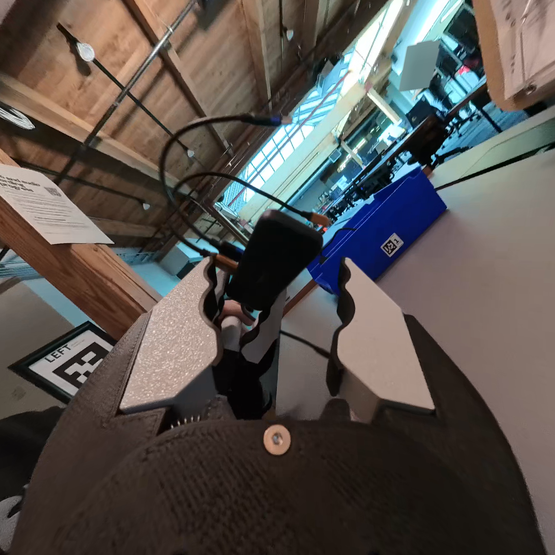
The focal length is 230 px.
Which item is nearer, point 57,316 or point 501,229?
point 501,229

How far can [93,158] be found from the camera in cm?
295.2

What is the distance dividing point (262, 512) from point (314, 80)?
633.0cm

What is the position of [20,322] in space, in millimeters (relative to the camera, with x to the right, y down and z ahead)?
(-3132, 548, 2840)

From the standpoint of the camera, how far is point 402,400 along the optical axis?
61 millimetres

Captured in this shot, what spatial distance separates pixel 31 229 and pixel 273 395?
1.03 metres

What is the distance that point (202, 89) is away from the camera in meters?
3.50

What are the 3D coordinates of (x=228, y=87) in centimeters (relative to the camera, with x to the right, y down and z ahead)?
(-81.6, -316.6, 387.9)

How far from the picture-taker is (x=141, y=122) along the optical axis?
3.12m

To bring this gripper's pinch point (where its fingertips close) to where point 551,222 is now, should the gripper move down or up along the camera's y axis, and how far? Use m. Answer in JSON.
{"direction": "up", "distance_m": 0.042}

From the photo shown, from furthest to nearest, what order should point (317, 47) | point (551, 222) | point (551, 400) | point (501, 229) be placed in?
point (317, 47) > point (501, 229) > point (551, 222) > point (551, 400)

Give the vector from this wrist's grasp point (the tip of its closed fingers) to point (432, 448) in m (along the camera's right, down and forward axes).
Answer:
(0.034, 0.053, -0.101)

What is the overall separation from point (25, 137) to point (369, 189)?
190.80 inches

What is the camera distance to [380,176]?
3473 millimetres

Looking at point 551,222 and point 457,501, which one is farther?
point 551,222

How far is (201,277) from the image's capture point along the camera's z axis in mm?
109

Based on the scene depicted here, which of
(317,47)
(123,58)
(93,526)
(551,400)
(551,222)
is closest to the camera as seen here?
(93,526)

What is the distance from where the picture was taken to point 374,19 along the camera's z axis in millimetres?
4673

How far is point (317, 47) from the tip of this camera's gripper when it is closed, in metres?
6.44

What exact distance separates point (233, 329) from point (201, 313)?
0.19 metres

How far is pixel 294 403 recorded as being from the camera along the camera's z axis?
360 mm

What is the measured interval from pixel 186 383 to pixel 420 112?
4.72m

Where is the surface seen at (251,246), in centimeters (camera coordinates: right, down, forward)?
(-1.6, -1.9, 14.1)

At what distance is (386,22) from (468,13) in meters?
4.69

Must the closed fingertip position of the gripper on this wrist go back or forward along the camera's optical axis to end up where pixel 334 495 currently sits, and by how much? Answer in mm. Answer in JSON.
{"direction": "back", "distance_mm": 110}

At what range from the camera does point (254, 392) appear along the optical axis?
27.0cm

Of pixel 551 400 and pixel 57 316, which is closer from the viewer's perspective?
pixel 551 400
